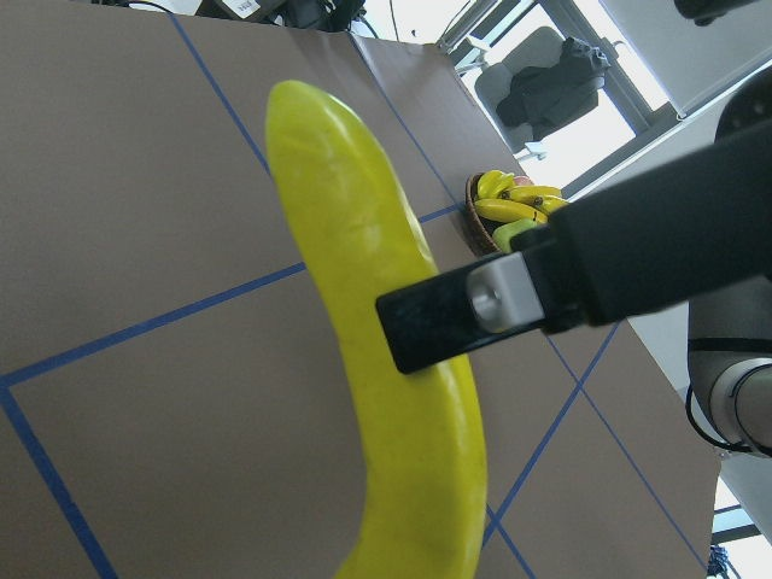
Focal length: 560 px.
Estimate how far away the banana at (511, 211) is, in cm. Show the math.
True size ≈ 11.1 cm
Edges: (477, 211), (537, 211)
Size in the image = 537 - 477 = 60 px
Distance = focal length × true size / size in the image = 560 × 11.1 / 60 = 103.6 cm
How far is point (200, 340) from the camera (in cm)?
55.1
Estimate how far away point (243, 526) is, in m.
0.490
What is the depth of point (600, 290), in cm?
13.8
